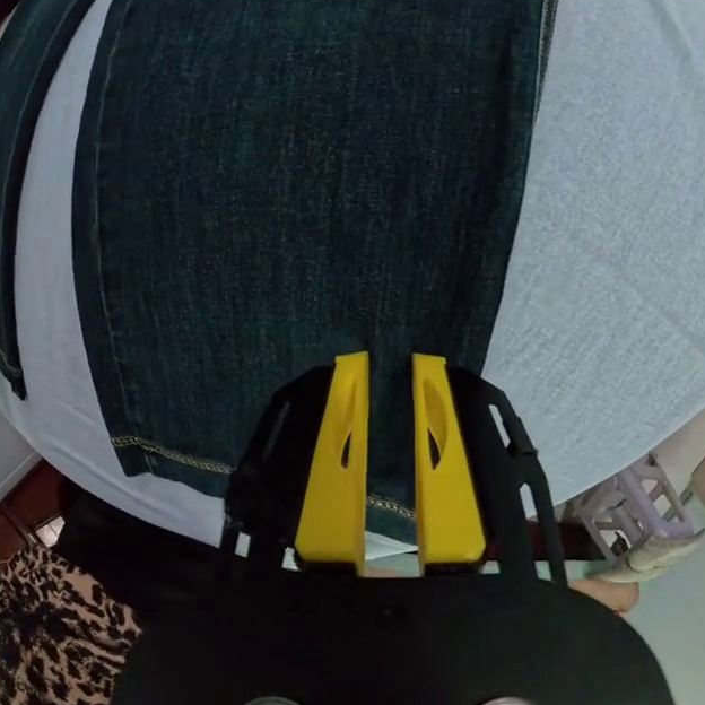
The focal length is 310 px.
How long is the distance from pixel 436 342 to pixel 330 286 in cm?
6.1

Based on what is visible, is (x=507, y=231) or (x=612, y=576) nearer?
(x=507, y=231)

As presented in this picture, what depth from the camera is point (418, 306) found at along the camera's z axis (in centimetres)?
15.1

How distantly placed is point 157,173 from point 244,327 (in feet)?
0.339

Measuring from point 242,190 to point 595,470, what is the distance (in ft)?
0.951

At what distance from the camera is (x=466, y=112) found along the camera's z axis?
0.364 ft

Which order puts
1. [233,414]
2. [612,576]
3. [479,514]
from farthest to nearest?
[612,576] → [233,414] → [479,514]

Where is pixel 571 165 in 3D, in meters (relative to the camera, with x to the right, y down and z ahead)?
(0.101, -0.093, 0.112)

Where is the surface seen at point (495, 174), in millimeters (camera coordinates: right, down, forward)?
(59, -79, 115)

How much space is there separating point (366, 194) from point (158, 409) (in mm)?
199

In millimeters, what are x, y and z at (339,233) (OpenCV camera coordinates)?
(-7, -56, 143)

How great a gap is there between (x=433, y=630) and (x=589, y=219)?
6.87 inches

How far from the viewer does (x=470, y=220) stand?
127mm

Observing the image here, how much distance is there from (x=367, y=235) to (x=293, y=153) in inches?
2.14

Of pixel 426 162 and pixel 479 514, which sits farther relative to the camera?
pixel 426 162

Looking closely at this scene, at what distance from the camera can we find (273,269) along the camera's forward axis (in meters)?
0.155

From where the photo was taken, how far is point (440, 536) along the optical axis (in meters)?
0.058

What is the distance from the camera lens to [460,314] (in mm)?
143

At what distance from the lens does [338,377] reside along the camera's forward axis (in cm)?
10.8

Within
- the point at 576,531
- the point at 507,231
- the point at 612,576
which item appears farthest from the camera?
the point at 576,531

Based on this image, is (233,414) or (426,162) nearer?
(426,162)

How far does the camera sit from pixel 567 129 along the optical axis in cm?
10.5

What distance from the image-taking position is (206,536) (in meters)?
0.280
